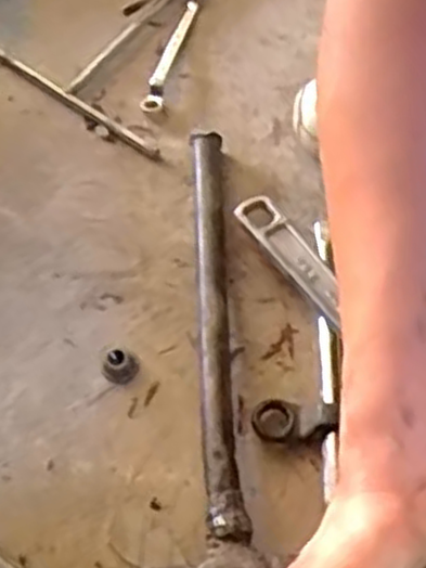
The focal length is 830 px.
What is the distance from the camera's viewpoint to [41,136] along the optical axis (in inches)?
26.81

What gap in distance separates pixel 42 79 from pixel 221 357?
299 mm

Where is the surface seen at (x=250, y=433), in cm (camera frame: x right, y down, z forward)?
(2.6, 9.9, 55.0)

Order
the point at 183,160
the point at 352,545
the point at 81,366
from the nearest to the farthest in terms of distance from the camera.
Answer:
the point at 352,545 < the point at 81,366 < the point at 183,160

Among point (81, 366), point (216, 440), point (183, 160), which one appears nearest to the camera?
point (216, 440)

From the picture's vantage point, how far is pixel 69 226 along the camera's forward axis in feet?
2.10

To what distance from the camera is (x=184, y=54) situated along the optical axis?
27.51 inches

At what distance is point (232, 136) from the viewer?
66.4cm

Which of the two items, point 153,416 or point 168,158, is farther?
point 168,158

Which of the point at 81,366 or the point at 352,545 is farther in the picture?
the point at 81,366

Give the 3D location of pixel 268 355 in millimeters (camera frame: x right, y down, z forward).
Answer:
(39, 50, 578)

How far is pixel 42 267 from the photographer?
0.63 m

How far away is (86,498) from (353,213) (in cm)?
29.9

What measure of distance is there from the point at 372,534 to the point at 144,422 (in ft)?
0.91

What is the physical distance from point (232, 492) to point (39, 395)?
0.520ft

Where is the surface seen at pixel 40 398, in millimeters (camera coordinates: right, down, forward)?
(-116, 78, 579)

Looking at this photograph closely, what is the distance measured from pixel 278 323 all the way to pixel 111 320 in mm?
118

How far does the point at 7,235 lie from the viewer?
2.089 feet

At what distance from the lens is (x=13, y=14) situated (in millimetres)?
740

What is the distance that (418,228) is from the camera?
0.32 metres

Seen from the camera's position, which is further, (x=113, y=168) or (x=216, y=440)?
(x=113, y=168)

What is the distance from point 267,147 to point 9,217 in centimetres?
20.3

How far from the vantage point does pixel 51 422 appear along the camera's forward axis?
570 mm
